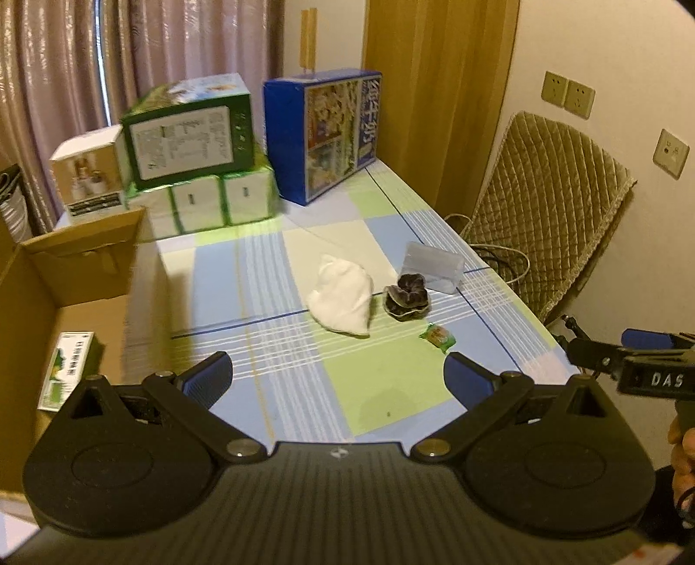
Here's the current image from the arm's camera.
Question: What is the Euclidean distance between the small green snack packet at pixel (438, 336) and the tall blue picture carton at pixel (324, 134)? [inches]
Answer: Best guess: 15.7 in.

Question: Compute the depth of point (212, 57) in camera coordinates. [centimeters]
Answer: 110.3 cm, roughly.

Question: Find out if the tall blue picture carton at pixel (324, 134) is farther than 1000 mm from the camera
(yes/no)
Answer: No

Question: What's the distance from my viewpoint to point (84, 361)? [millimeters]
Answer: Around 283 mm.

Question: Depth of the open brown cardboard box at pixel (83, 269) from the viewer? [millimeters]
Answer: Approximately 347 mm.

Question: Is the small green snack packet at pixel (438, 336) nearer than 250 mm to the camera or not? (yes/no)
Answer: No

